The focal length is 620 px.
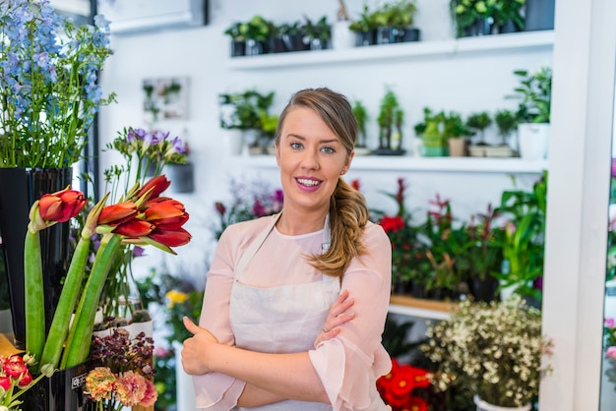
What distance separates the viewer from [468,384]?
246 cm

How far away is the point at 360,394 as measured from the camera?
4.42 feet

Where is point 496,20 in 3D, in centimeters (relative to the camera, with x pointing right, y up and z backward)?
(86, 85, -281)

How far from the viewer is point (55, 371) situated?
3.73 feet

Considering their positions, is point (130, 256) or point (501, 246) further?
point (501, 246)

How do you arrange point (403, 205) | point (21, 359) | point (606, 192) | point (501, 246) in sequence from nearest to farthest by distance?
1. point (21, 359)
2. point (606, 192)
3. point (501, 246)
4. point (403, 205)

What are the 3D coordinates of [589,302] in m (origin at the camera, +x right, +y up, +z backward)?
(1.01, -0.35, -2.21)

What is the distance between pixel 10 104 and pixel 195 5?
277 centimetres

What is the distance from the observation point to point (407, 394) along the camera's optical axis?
2686 mm

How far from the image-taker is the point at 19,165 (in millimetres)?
1273

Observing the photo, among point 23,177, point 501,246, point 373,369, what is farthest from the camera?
point 501,246

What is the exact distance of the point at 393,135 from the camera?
3.20m

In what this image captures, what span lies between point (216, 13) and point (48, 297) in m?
2.96

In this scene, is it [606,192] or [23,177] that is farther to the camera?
[606,192]

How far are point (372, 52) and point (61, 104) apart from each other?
210cm

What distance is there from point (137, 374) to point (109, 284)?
28 cm

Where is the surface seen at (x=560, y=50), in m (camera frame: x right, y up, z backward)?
(0.88, 0.54, -2.16)

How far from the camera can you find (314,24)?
11.4 feet

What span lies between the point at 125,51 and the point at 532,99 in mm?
2763

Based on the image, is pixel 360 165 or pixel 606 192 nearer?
pixel 606 192

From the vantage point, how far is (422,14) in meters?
3.17

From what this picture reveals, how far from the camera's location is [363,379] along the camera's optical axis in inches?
53.4

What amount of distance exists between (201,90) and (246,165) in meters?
0.61
